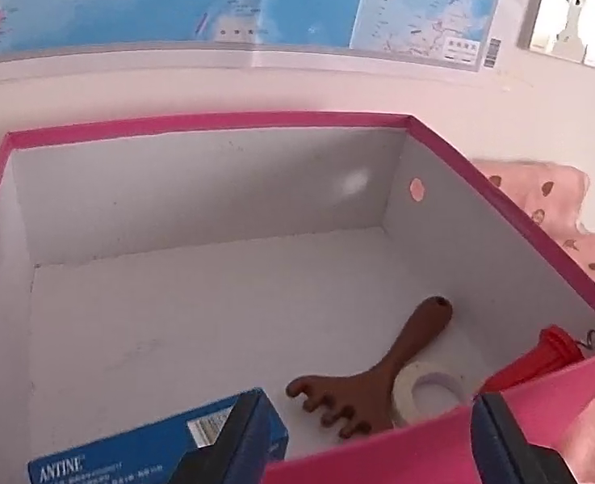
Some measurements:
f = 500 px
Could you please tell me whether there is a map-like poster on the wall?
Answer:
Yes, there is.
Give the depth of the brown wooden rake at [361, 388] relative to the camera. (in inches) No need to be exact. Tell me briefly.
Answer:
The distance from the camera to the brown wooden rake at [361, 388] is 11 inches.
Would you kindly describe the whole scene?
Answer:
An open box with a pink rim and a pale interior holds several items, including a brown wide-toothed comb, a whitish ring-shaped roll, a red object and a blue carton. Behind it is a light wall with a blue map-like poster, and pink patterned fabric is visible to the right. Two dark gripper fingers show at the bottom edge.
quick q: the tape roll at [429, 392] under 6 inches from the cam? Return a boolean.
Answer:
false
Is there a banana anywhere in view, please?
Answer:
No, there isn't.
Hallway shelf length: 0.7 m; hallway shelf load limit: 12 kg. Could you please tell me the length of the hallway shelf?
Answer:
The hallway shelf is 0.7 m long.
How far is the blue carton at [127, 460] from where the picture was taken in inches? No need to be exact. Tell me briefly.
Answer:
The blue carton at [127, 460] appears at a camera distance of 7 inches.
